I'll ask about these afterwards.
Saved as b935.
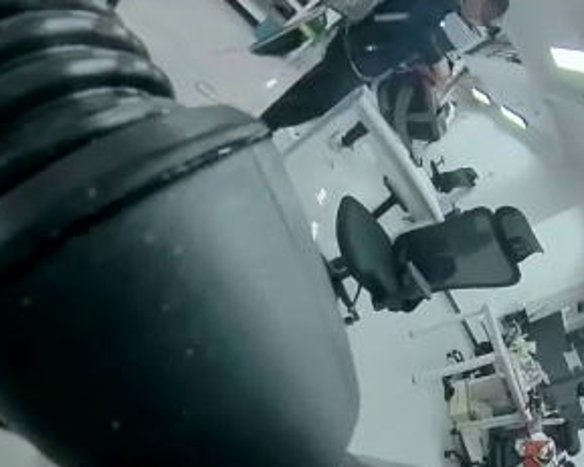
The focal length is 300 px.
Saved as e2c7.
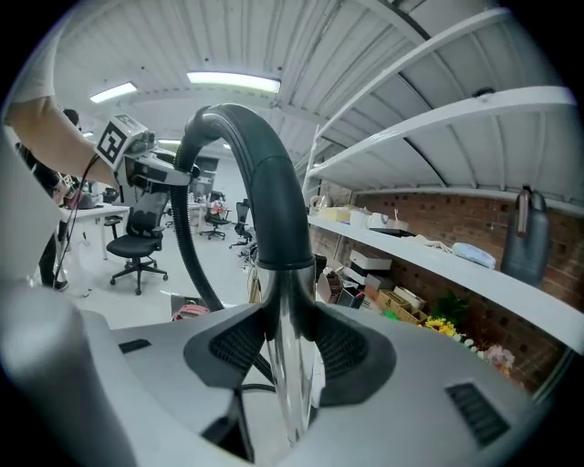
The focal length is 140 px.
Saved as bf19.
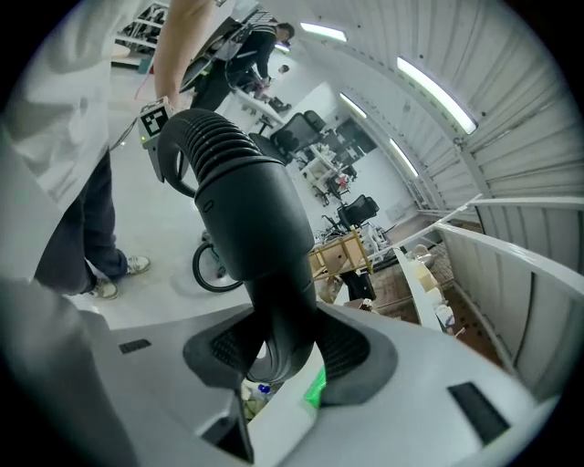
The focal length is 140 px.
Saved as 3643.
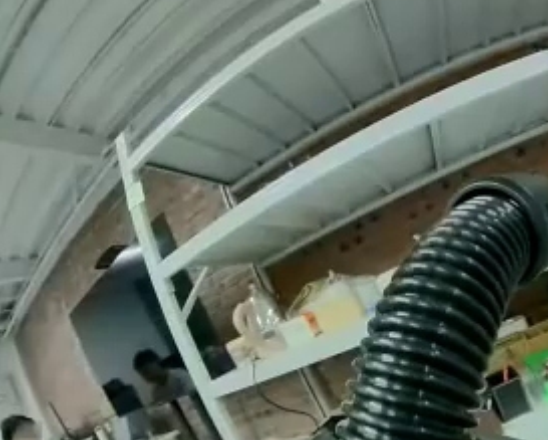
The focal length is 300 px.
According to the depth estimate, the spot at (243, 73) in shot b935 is 267 cm from the camera.
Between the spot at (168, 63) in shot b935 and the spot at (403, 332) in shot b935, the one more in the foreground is the spot at (168, 63) in shot b935.
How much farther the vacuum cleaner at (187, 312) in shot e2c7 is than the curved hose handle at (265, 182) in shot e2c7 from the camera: 47 cm.
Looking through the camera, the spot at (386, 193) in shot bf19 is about 437 cm away.
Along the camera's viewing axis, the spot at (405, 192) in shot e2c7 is 91 cm out.
